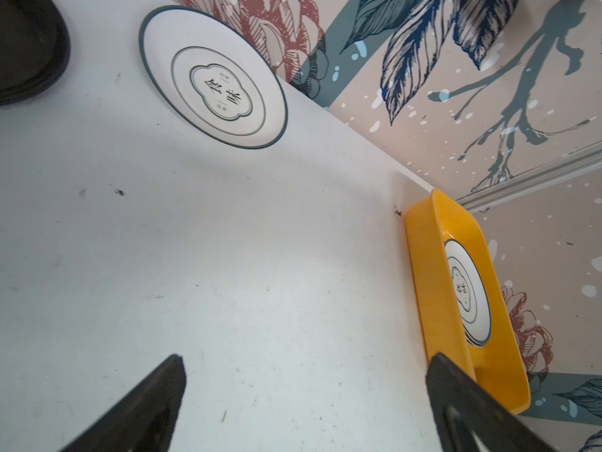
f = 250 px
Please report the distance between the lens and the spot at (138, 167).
23 cm or so.
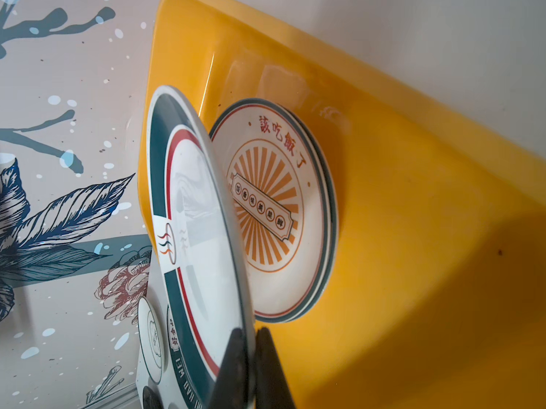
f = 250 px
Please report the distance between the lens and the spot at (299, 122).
17 cm or so.
